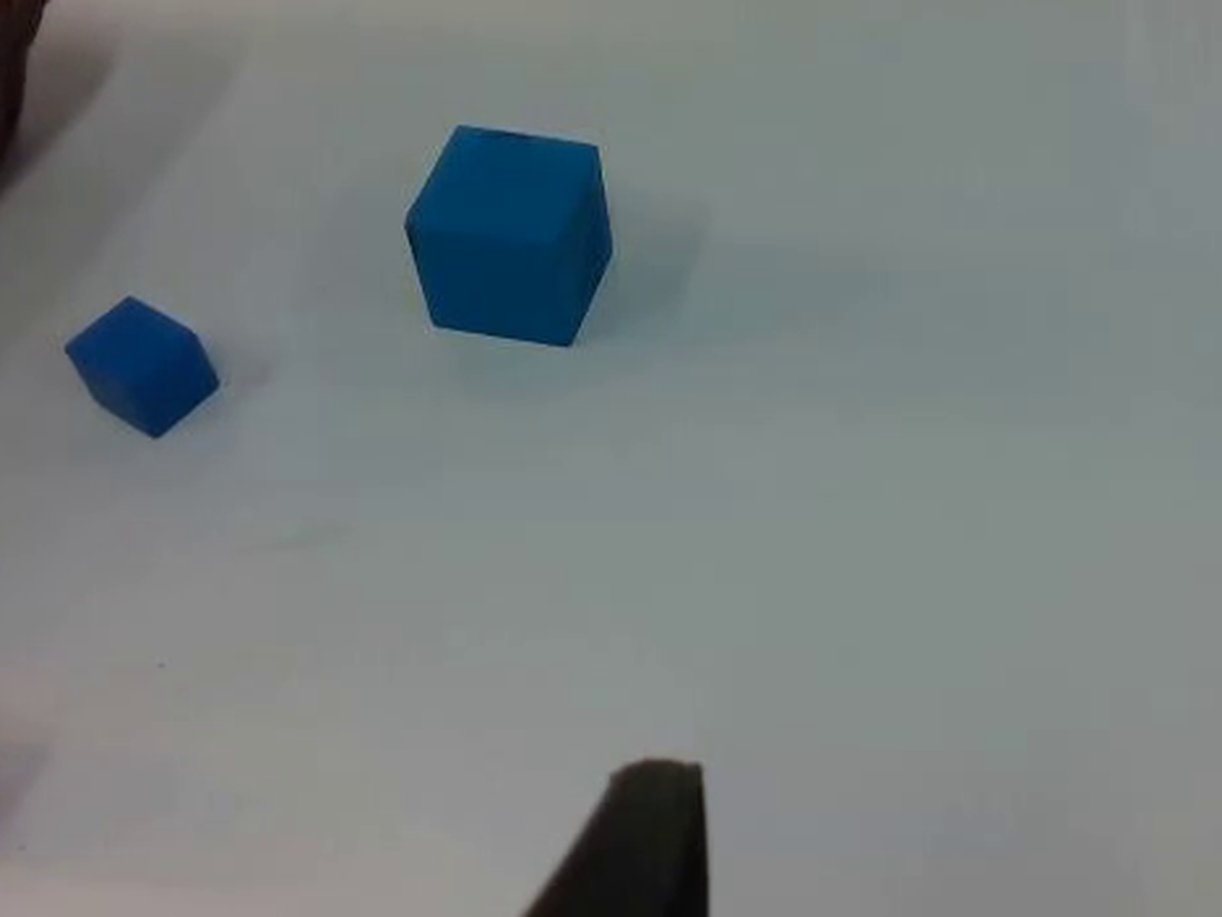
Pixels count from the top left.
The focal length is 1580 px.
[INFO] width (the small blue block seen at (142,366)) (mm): 37
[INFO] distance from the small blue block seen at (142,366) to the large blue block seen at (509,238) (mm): 120
